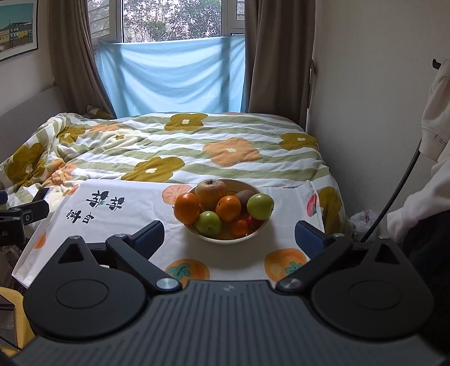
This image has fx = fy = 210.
Please check if the green fruit at pixel x=260, y=205's width goes beyond 0.07 metres. No
Let me check the distance from the green fruit at pixel x=260, y=205 to the large apple at pixel x=210, y=191. As the crow flies, the green fruit at pixel x=260, y=205 to the large apple at pixel x=210, y=191 is 0.113 metres.
